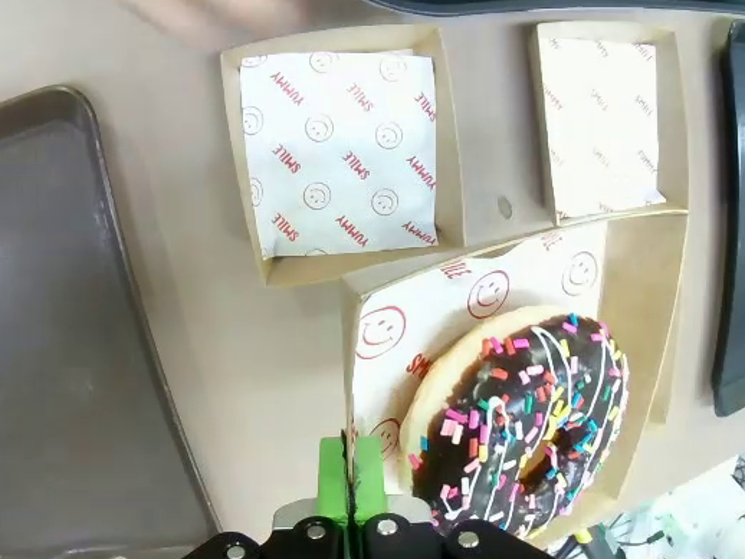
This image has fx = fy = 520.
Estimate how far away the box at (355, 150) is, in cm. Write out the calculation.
Actual size ≈ 14.1 cm
Edges: (237, 170), (457, 133)
Size in pixels = √((457 - 237)² + (170 - 133)²) = 223 px
Distance = focal length · actual size / size in pixels = 520 · 14.1 / 223 = 32.9 cm
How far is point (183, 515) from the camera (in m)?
0.397
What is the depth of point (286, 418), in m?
0.382
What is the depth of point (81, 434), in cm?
35.7
